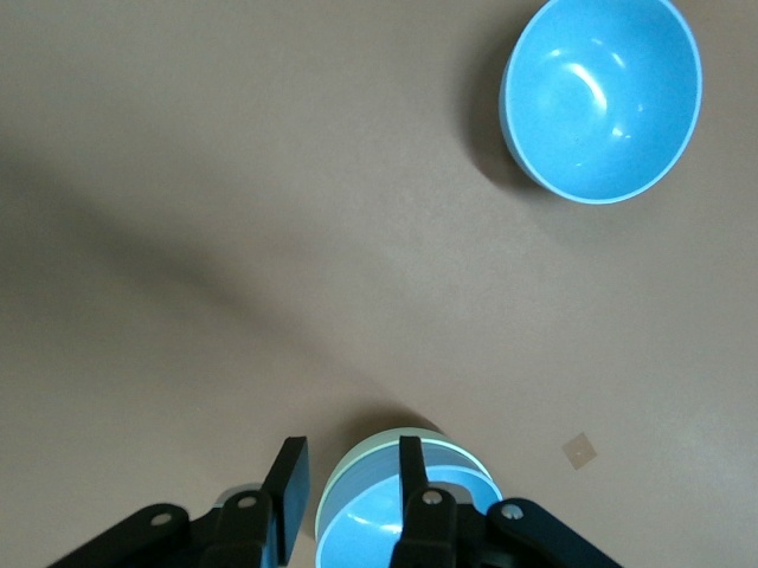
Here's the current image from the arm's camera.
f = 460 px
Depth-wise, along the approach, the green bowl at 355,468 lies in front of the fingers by 14.0 cm.
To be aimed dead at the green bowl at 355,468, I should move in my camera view down.
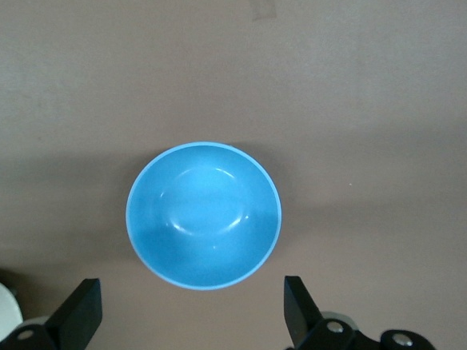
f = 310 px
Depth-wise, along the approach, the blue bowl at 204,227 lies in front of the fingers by 15.4 cm.
